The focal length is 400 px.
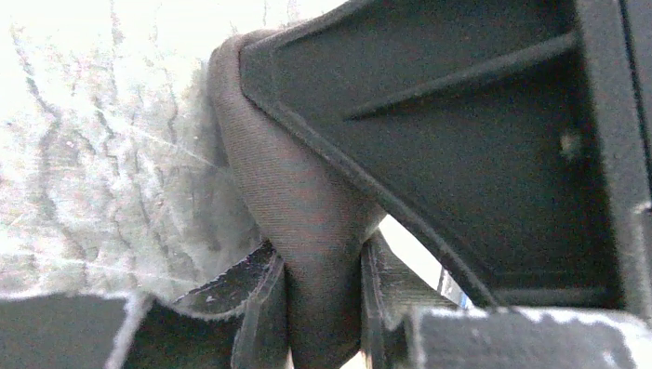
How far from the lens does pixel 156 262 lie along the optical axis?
0.377 feet

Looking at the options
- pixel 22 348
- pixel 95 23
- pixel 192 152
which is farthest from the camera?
pixel 192 152

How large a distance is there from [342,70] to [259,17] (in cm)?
4.9

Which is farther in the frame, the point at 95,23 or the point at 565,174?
the point at 95,23

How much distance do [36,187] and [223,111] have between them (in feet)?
0.140

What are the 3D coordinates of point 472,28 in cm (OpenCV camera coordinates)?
(2.8, -2.9, 7.4)

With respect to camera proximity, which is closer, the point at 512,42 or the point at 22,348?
the point at 22,348

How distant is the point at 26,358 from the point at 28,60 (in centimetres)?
7.2

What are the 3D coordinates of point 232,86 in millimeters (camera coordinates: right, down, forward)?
(-22, -24, 98)

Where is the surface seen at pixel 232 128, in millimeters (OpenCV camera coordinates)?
(-23, -14, 100)

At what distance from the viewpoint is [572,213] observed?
68 millimetres

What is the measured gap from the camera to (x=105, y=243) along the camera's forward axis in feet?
0.337

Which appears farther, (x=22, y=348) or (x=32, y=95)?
(x=32, y=95)

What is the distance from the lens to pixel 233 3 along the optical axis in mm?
115

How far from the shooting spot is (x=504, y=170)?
74 millimetres

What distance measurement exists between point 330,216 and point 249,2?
0.069 m

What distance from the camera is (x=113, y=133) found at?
9.8 cm

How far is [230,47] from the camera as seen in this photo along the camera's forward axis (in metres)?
0.105

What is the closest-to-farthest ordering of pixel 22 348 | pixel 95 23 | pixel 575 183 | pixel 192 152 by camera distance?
pixel 22 348, pixel 575 183, pixel 95 23, pixel 192 152

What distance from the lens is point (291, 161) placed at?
0.097 meters

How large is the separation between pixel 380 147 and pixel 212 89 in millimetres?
51

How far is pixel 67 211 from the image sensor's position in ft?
0.309

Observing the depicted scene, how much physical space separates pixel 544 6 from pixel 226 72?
0.233 ft
